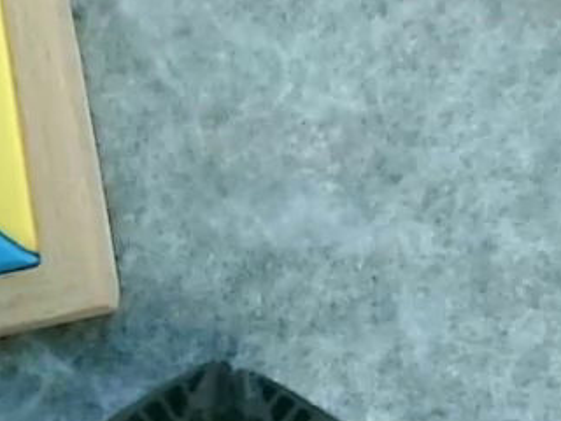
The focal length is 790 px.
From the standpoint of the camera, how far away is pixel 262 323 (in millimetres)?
135

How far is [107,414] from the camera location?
0.443ft

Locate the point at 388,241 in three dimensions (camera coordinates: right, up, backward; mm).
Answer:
(18, -5, -134)

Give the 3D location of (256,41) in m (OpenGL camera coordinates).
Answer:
(-0.004, 0.030, -0.144)

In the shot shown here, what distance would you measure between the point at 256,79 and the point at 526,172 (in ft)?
0.163

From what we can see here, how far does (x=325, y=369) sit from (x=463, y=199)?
3.7 cm

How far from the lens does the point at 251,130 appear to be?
14.1 cm

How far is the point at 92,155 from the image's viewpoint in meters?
0.138

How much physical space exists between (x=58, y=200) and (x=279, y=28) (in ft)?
0.162

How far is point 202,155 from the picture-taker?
0.141 metres

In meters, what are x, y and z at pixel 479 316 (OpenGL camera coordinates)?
(0.033, -0.018, -0.130)

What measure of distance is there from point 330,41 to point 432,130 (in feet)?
0.080

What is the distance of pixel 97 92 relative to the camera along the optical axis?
0.479ft

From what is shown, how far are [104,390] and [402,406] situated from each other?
0.168 ft

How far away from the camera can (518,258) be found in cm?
13.1

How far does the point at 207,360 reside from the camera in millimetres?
135

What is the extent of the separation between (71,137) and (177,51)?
0.083ft

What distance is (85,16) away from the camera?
0.489ft
